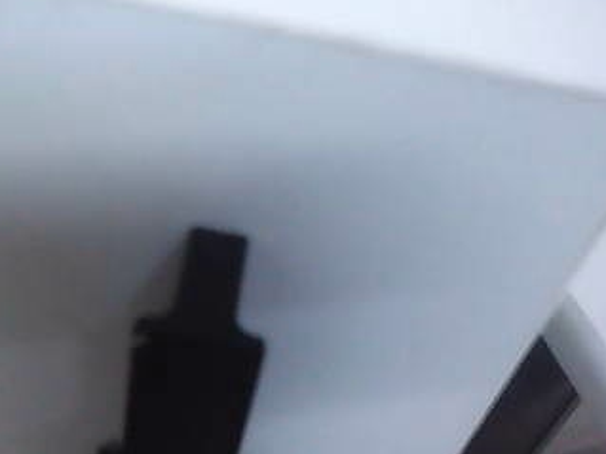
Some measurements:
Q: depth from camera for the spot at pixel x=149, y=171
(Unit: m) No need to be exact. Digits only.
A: 0.08
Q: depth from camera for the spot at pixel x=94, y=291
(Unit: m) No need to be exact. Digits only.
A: 0.10
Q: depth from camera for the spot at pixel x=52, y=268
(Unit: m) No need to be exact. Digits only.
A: 0.09
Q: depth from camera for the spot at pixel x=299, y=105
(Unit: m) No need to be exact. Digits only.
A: 0.08
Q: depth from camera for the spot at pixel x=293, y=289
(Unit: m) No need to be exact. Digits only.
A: 0.10
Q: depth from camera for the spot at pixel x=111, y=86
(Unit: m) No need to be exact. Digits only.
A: 0.08
